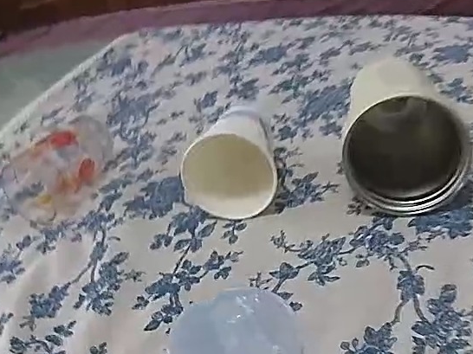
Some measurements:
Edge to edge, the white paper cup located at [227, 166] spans 2.8 inches.
